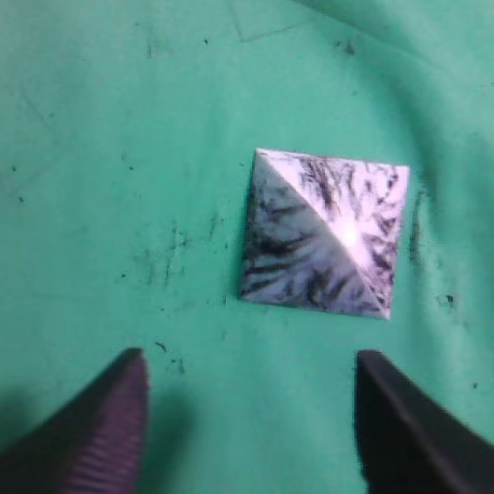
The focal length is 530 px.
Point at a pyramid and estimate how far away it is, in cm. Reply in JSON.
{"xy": [322, 231], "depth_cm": 20.5}
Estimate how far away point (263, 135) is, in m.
0.208
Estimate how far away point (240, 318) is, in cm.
21.1
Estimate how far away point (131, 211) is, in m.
0.211
